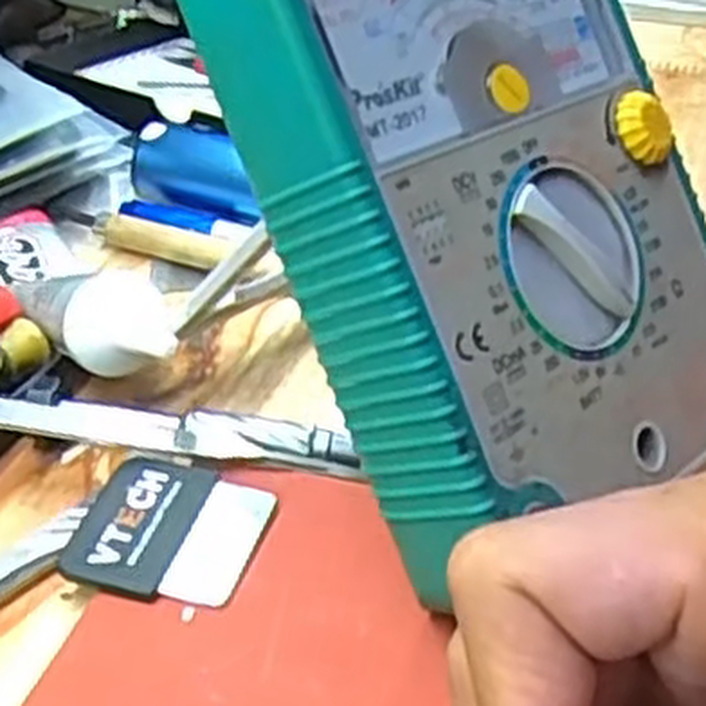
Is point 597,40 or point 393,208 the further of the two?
point 597,40

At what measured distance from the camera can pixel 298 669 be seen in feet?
0.83

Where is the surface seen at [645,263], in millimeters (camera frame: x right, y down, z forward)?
(67, -21, 274)

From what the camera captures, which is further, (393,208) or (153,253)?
(153,253)

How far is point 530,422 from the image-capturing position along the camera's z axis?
241 mm

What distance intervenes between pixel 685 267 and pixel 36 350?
0.17 meters

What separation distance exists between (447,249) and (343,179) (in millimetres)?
27

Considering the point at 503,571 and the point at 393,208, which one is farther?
the point at 393,208

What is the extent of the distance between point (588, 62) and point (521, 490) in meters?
0.11

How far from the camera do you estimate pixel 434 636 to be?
257 mm

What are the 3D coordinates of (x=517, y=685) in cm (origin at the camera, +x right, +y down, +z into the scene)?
(2.2, 4.4, 16.3)

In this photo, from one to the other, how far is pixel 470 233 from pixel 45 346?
142 mm

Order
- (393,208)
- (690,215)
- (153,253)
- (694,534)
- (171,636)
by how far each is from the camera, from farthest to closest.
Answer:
(153,253) → (690,215) → (171,636) → (393,208) → (694,534)

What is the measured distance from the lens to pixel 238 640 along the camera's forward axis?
0.846ft

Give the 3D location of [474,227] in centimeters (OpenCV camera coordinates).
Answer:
(2.5, -2.5, 24.0)

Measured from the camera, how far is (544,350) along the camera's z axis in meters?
0.25

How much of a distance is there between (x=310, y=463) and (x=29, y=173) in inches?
6.49

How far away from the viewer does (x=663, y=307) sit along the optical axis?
0.898ft

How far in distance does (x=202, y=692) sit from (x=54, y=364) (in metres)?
0.12

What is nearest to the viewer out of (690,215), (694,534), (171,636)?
(694,534)

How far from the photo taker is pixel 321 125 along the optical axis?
0.22 metres

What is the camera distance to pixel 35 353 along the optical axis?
1.071ft

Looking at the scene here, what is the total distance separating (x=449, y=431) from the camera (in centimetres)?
22.9
